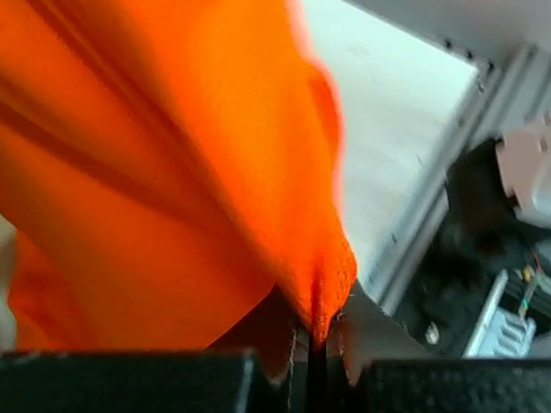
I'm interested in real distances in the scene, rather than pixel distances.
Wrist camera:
Calculate the distance from the point at (435, 116) to the point at (358, 313).
500 mm.

Say the depth of the point at (462, 133).
550 mm.

Which is the more faraway one, the point at (435, 116) or the point at (371, 304)?
The point at (435, 116).

What's the distance from my viewpoint to the point at (533, 282)?
465 mm.

Compute the depth of the point at (358, 313) in camera coordinates.
96 mm.

i need the depth for the point at (430, 99)
565 mm.

